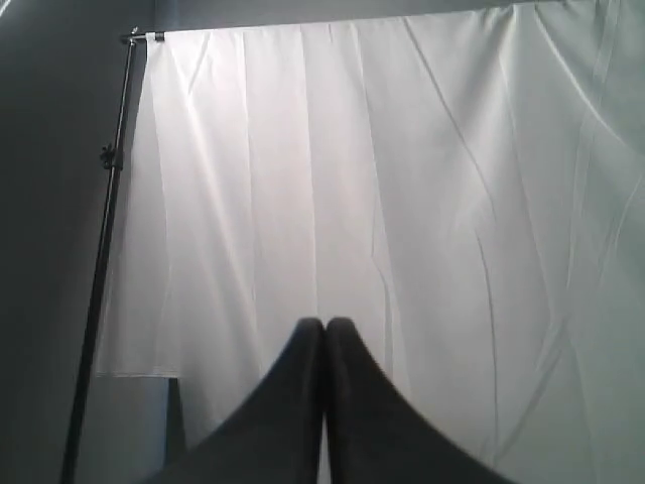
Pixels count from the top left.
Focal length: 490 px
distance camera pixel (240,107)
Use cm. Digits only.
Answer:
94.3
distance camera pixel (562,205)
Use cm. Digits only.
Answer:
80.5
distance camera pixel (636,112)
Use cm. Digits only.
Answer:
82.1
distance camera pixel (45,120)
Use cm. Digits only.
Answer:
82.7
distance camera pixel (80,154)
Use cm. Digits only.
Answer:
89.4
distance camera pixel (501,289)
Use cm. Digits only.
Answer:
78.3
